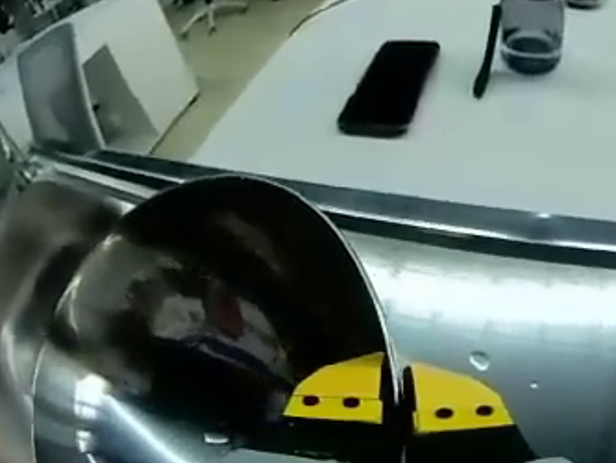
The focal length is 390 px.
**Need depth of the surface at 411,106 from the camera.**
14.2 in

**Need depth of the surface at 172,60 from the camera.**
73.6 in

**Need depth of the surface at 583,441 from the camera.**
5.4 in

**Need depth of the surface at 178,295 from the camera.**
8.1 in

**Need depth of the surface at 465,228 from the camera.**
8.7 in

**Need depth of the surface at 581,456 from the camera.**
5.3 in

